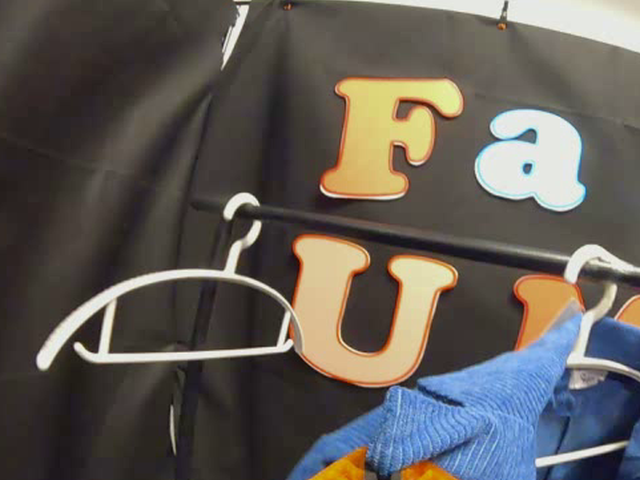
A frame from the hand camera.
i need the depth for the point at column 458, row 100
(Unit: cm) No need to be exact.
82 cm, roughly.
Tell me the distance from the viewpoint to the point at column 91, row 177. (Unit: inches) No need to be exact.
I'd say 25 in.
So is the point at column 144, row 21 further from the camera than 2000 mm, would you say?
no
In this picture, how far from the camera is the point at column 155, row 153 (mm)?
819 mm.
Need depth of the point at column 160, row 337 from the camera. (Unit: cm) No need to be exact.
Estimated at 82 cm.
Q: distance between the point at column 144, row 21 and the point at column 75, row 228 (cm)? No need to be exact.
About 45 cm.
